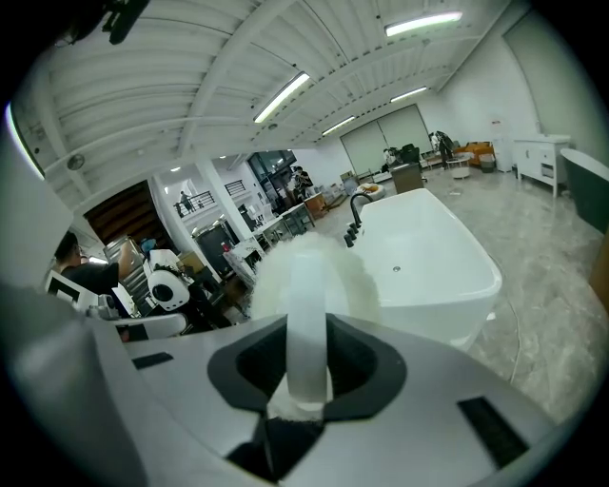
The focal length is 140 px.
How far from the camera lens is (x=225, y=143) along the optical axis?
8.391 feet

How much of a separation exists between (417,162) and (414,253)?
3034 millimetres

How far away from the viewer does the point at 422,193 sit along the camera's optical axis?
4.046 ft

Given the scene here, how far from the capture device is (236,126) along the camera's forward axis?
2.190 meters

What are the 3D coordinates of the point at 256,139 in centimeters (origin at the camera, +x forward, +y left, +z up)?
(310.6, 133.0, 273.2)

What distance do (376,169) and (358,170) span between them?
2.575 feet

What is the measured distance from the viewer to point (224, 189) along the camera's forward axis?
95.29 inches

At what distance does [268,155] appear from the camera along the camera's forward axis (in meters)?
7.193

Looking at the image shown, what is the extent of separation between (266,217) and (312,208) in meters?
1.758

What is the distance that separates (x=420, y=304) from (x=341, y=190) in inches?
257.63

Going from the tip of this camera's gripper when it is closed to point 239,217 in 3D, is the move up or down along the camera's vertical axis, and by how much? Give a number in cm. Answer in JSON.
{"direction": "up", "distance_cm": 59.1}

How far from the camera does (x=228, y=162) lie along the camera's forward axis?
7564 mm

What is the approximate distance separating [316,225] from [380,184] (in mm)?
3442

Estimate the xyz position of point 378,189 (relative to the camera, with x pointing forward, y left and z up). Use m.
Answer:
(3.614, -1.945, 1.534)

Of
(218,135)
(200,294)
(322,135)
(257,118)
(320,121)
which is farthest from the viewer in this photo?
(322,135)

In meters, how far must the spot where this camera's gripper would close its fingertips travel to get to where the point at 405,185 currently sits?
2.703

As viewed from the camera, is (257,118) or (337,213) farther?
(337,213)

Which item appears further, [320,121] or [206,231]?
[320,121]

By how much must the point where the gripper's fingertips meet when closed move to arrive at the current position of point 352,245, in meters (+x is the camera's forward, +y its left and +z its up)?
(0.859, -0.314, 0.047)

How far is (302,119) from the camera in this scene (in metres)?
3.180

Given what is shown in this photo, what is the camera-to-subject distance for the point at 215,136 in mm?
2129

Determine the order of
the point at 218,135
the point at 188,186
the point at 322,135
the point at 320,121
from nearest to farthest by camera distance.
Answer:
the point at 218,135, the point at 320,121, the point at 322,135, the point at 188,186

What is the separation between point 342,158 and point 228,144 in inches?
186.19

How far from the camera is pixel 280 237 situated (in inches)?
141.45

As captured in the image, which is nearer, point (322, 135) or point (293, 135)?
point (293, 135)

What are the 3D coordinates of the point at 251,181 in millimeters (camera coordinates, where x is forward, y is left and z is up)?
(8347, 3571, 4057)

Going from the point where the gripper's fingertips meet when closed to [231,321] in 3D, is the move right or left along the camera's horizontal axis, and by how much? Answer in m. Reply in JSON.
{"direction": "left", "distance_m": 1.105}
